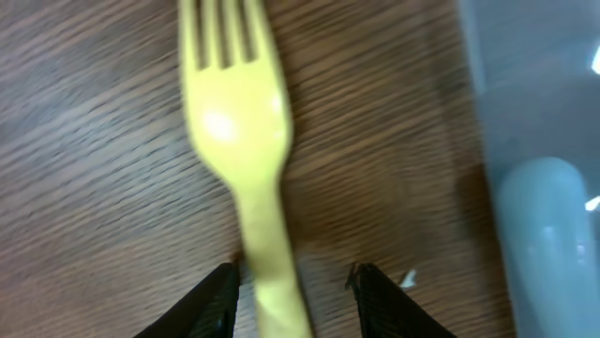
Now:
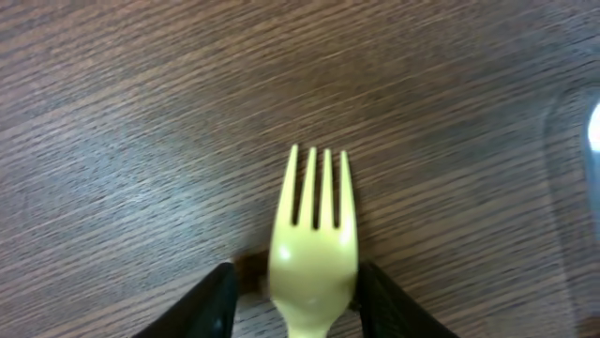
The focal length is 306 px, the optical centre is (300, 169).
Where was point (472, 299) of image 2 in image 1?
[369, 133]
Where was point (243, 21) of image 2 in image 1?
out of view
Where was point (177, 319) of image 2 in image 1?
on the gripper
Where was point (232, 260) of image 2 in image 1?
on the gripper
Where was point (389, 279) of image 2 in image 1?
on the gripper
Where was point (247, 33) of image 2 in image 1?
out of view
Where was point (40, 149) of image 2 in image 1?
out of view
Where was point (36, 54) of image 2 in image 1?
out of view
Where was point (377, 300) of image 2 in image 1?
on the gripper
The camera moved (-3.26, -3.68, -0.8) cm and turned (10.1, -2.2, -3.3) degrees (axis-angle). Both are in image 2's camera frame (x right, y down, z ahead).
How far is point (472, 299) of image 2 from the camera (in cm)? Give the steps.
Match in image 1: (369, 133)
Lens distortion: small
Corrected for the turn = (369, 133) rotated by (-10.1, 2.2, 3.3) degrees = (382, 191)
Shift in y = 191 - 299 = -108 px
Pixels from centre = 191 - 169 = 22 px
Depth = (focal length * move down - pixels from centre * move ahead) / shift = (306 * (-3.68) - 22 * (-0.8)) / (-108) = (-1126.08 - (-17.6)) / (-108) = -1108.48 / (-108) = 10.3 cm
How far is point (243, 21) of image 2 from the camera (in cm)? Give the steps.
Match in image 1: out of view, so can't triangulate
Estimated depth: about 10.2 cm
